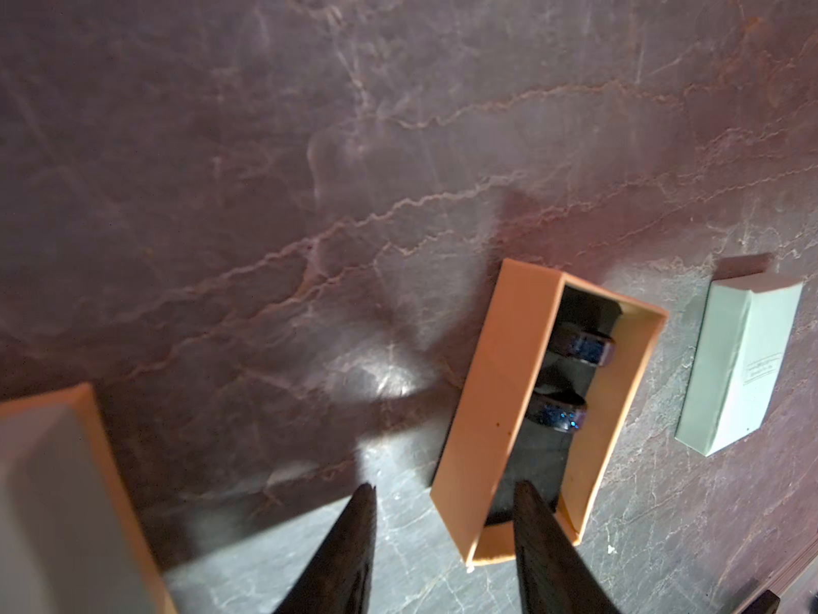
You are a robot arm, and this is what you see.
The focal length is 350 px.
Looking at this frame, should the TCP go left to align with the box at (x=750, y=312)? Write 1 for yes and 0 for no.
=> 0
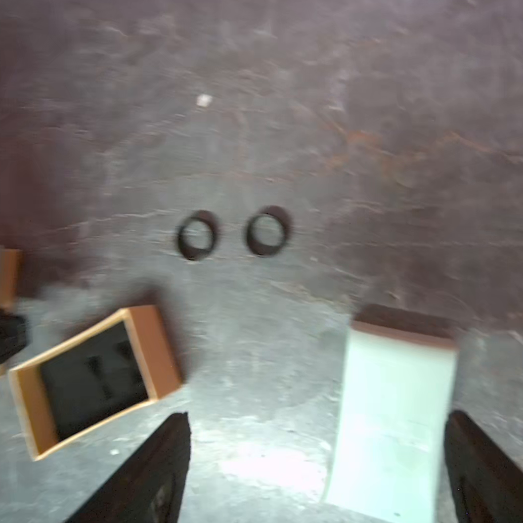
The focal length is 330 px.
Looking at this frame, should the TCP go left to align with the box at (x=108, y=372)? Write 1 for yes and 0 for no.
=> 1
